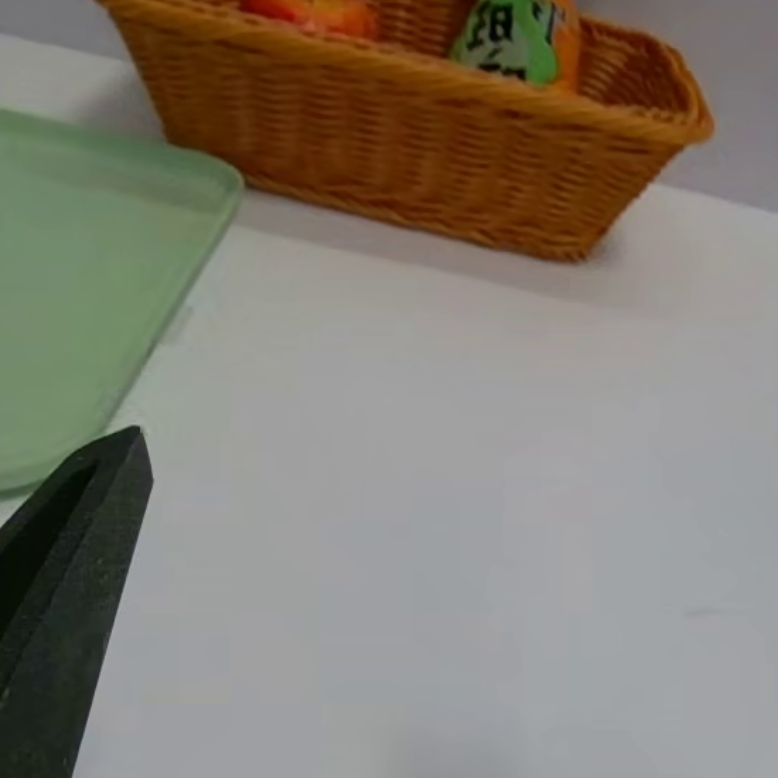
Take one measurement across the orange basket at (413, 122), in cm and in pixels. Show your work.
Actual size ≈ 25.3 cm
Edge pixels: (118, 29), (667, 161)
Size in the image = √((667 - 118)² + (161 - 29)²) = 565 px
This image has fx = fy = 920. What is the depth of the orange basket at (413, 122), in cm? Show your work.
Depth = focal length × actual size / size in the image = 920 × 25.3 / 565 = 41.2 cm
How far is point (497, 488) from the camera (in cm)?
31.8
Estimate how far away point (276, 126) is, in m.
0.438
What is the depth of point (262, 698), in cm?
22.8
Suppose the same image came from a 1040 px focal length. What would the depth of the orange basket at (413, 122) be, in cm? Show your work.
Depth = focal length × actual size / size in the image = 1040 × 25.3 / 565 = 46.6 cm
